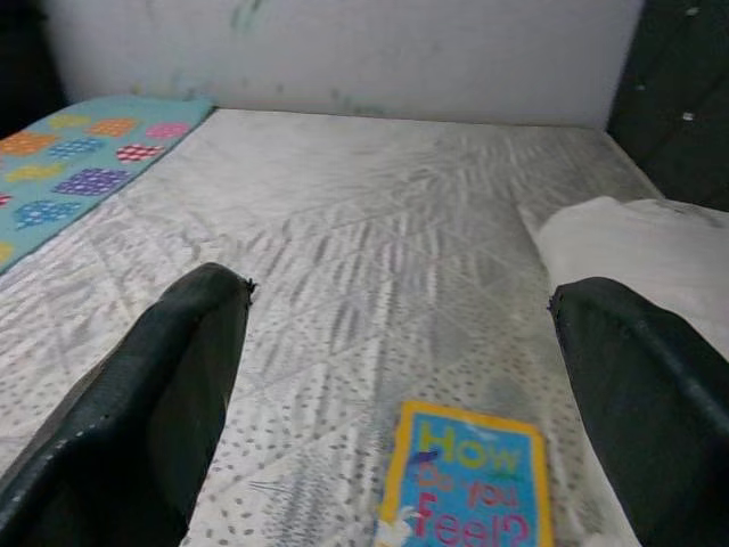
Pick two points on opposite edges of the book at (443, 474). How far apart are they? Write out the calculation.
Actual span ≈ 16.5 cm
Edges: (387, 474), (547, 474)
Span in the image = 547 - 387 = 160 px
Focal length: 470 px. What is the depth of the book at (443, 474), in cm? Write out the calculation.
Distance from the camera = focal length * actual span / span in the image = 470 * 16.5 / 160 = 48.5 cm
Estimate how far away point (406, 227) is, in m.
0.894
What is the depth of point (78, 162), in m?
1.134
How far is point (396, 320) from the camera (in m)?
0.675
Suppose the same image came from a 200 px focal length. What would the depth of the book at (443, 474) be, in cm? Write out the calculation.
Distance from the camera = focal length * actual span / span in the image = 200 * 16.5 / 160 = 20.6 cm
